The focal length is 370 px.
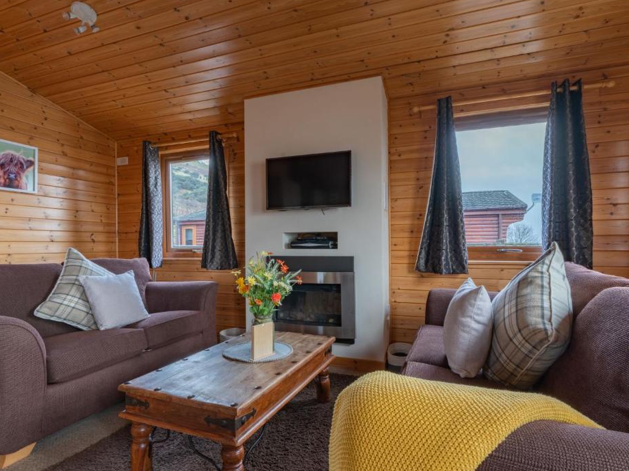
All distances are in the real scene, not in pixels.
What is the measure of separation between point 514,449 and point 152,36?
340cm

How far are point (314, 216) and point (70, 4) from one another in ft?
7.94

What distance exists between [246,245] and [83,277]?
1418mm

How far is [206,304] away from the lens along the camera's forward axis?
3.01 metres

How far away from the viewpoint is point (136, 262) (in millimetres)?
3107

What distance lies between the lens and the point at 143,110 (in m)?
3.92

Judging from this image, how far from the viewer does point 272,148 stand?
11.2 ft

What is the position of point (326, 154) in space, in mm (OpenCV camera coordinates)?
(102, -688, 3164)

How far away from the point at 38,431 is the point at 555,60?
406 centimetres

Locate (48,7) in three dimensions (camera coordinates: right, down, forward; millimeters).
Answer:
(-1979, -1691, 2702)

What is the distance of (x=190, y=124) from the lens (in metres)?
4.16

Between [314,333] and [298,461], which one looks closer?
[298,461]

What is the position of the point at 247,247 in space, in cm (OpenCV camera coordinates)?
(-64, 11, 350)

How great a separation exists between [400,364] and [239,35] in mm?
2882

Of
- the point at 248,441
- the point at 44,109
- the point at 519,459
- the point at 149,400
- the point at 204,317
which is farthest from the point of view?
the point at 44,109

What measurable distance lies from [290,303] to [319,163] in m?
1.30

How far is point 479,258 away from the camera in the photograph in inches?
129

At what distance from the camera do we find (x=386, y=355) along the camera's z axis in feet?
10.3

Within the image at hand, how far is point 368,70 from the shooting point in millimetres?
3126

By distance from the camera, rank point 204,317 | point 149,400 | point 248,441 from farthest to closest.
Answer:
point 204,317
point 248,441
point 149,400

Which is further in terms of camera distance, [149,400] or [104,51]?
[104,51]

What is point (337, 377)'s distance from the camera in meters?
2.89
